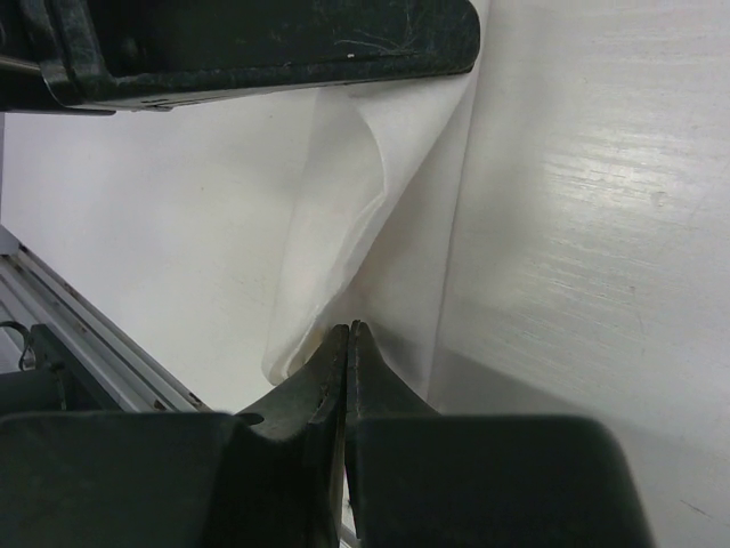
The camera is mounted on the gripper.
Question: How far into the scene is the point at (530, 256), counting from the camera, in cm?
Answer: around 12.7 cm

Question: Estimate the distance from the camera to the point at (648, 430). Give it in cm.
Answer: around 11.0 cm

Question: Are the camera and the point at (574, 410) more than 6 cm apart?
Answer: yes

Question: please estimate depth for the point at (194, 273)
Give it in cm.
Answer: around 24.3 cm

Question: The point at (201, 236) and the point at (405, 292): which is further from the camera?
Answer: the point at (201, 236)

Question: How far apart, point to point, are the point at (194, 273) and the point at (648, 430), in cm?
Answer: around 21.4 cm

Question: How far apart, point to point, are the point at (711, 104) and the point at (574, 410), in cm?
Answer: around 8.0 cm

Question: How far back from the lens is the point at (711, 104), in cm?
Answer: around 10.1 cm

